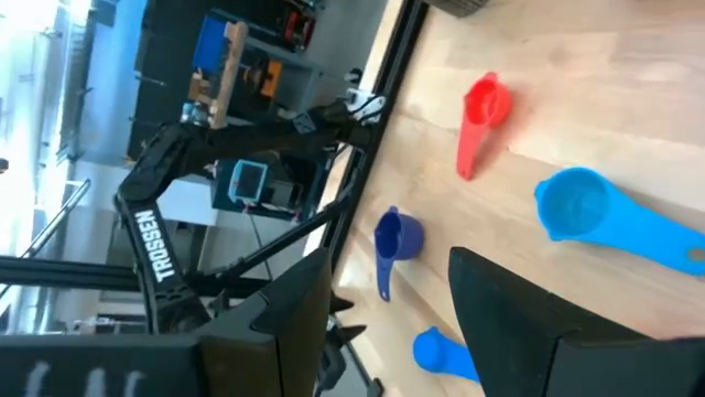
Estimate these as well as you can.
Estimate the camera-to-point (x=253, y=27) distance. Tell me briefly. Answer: Close to 4087 millimetres.
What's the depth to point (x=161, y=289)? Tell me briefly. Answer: 409 millimetres, roughly.
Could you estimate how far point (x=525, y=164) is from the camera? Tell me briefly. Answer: Depth: 408 millimetres.
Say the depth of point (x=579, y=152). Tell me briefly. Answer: Close to 355 millimetres.
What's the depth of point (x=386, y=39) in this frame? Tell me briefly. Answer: It's roughly 748 millimetres from the lens.
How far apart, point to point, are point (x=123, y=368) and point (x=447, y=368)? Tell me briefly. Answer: I'd say 473 millimetres.
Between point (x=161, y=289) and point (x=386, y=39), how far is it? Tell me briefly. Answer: It comes to 629 millimetres.
